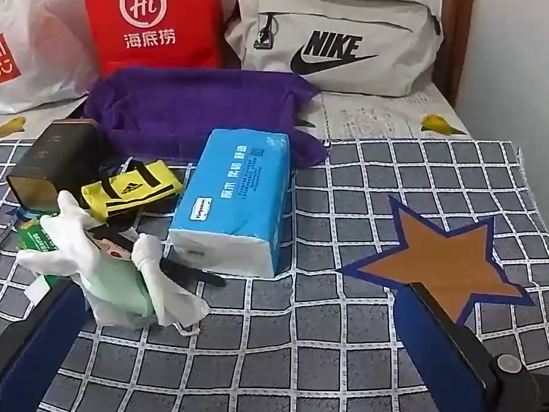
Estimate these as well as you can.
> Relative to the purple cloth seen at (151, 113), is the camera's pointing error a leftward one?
no
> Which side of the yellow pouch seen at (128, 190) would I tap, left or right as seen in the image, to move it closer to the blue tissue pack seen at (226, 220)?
left
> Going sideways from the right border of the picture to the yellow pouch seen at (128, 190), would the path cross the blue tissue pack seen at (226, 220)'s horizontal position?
yes
